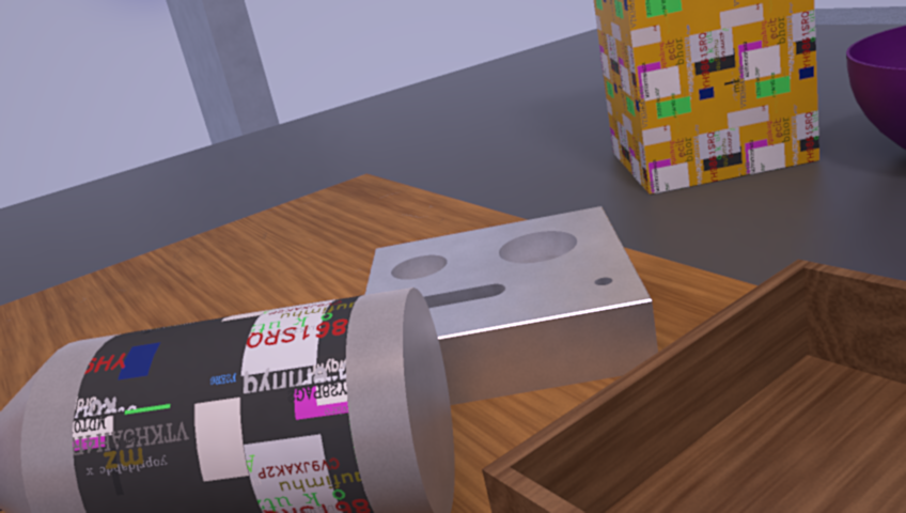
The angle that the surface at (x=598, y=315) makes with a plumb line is 1 degree.
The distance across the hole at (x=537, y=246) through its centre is 3.3 cm.
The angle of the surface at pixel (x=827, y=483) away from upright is 90 degrees.
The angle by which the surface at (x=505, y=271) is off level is 0 degrees.
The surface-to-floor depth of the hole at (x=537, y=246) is 1.2 cm.
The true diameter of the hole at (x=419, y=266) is 2.4 cm.
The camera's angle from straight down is 68 degrees.
